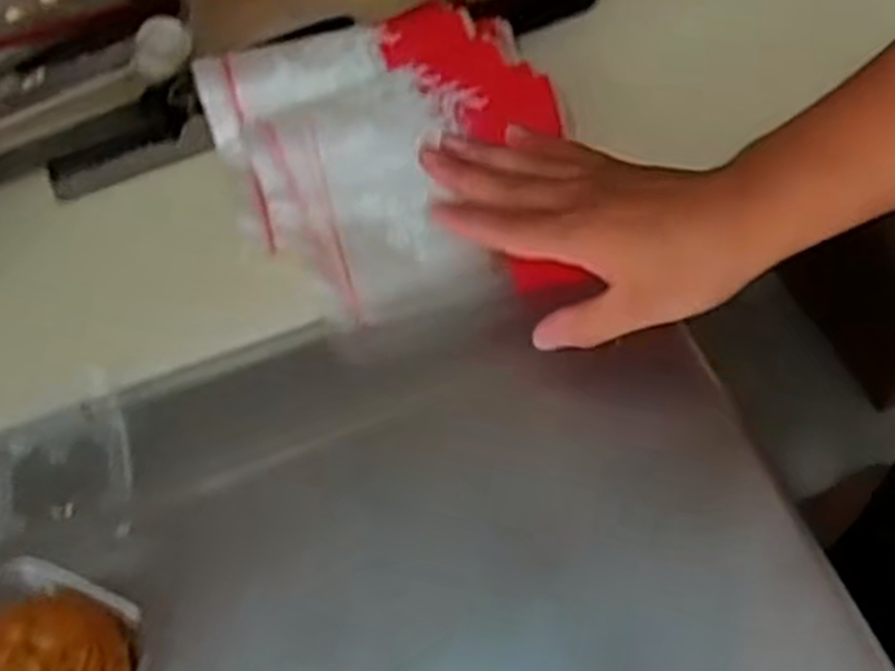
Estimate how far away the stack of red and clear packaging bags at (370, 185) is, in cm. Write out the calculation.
Endpoints: (252, 203), (565, 128)
Real span ≈ 16.9 cm
Apparent span = sqrt((565 - 252)^2 + (203 - 128)^2) = 322 px
Focal length ≈ 980 px
Distance from the camera = focal length * real span / apparent span = 980 * 16.9 / 322 = 51.4 cm
